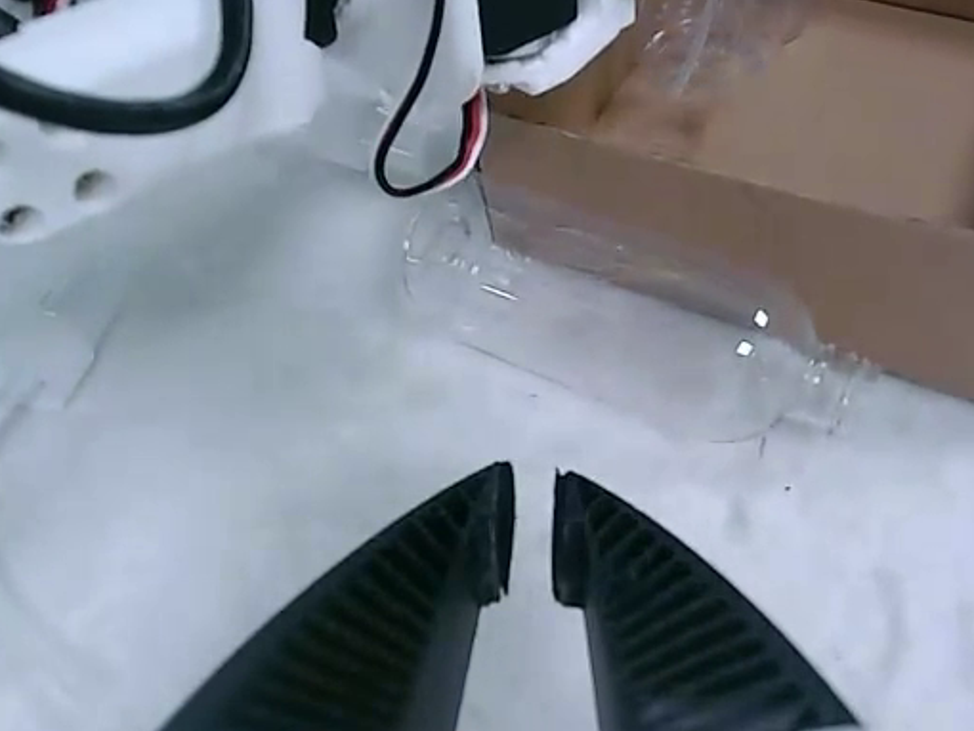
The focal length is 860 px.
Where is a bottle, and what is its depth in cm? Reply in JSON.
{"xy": [591, 306], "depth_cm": 23.3}
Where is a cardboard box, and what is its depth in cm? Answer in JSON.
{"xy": [944, 163], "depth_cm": 25.8}
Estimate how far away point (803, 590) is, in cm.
18.6
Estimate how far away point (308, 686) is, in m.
0.089
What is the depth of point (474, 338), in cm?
23.0
